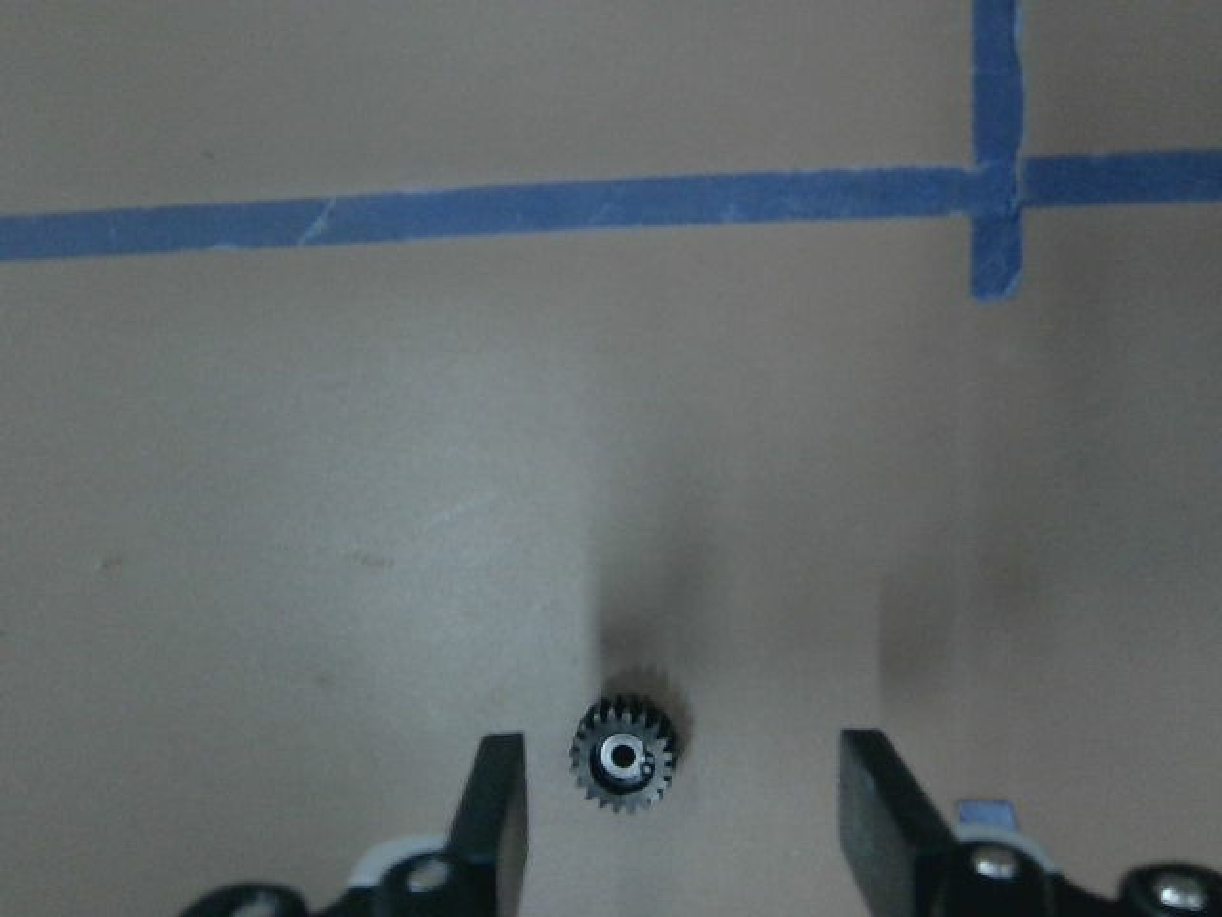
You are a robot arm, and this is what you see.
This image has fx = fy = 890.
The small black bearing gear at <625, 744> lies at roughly 7 in from the camera.
